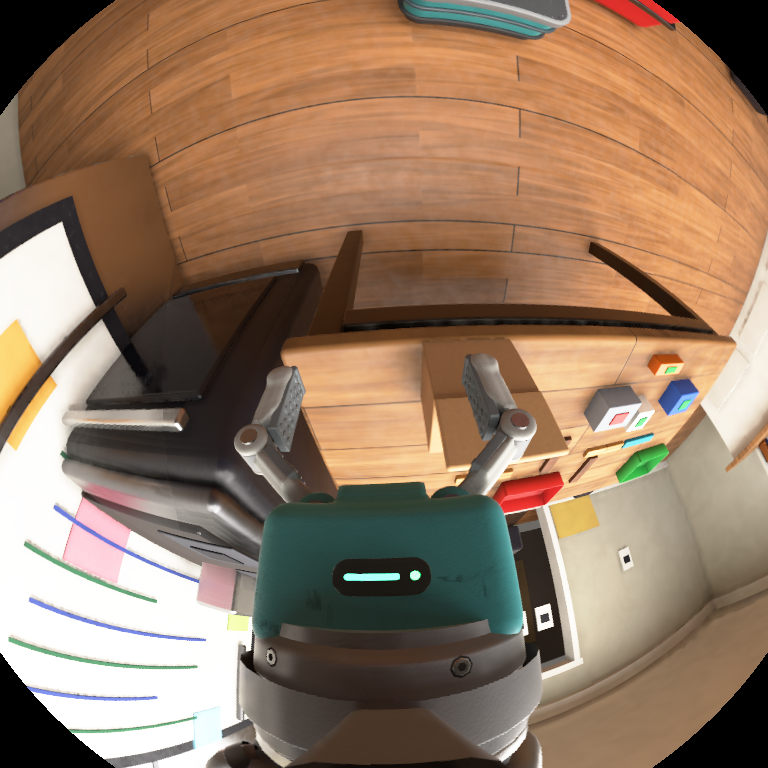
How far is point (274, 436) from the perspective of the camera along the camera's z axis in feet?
0.309

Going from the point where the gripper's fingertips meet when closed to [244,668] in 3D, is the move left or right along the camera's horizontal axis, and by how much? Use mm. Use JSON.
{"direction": "left", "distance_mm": 25}

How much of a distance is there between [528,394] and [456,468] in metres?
0.119

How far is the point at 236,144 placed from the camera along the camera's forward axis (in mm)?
648

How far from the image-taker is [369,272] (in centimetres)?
105.5

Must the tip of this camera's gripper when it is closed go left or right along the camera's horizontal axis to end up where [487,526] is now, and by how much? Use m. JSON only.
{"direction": "right", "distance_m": 0.023}

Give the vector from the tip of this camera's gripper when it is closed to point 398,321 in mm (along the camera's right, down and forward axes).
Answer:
(22, -87, 290)

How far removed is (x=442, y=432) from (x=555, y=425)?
0.374 feet

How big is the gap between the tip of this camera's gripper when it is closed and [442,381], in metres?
0.186

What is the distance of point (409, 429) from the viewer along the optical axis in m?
0.474

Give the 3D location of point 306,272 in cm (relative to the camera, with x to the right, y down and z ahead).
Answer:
(-27.2, -39.1, 91.3)

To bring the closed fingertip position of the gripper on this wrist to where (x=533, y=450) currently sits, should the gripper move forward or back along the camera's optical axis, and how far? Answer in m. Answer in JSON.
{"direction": "forward", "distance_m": 0.100}

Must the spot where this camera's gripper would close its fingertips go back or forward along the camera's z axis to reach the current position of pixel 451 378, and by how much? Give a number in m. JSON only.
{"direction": "forward", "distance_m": 0.178}

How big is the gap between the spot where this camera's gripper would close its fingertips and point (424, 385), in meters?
0.240

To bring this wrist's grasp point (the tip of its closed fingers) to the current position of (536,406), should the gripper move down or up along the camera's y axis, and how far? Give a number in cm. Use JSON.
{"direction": "down", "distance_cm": 2.8}

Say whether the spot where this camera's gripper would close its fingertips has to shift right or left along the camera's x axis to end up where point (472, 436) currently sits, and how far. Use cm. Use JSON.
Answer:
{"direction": "right", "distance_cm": 7.9}

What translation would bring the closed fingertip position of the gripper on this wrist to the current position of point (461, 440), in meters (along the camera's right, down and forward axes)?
(0.068, 0.054, 0.116)

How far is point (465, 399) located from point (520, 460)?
82mm

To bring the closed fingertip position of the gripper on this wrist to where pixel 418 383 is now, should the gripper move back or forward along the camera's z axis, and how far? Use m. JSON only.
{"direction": "forward", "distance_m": 0.279}

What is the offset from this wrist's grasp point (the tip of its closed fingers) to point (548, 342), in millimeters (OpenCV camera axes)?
(234, -53, 230)
